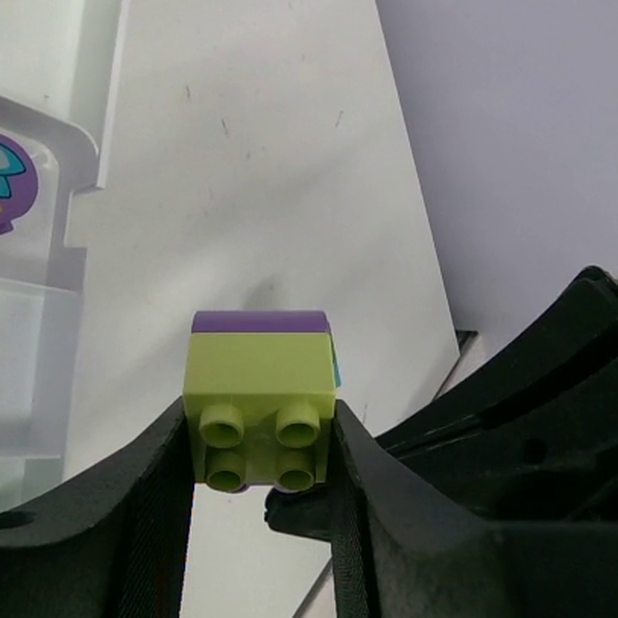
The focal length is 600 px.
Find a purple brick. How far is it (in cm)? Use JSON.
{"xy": [233, 321], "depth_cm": 13.6}
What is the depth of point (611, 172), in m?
0.578
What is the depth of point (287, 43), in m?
0.468
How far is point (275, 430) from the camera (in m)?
0.124
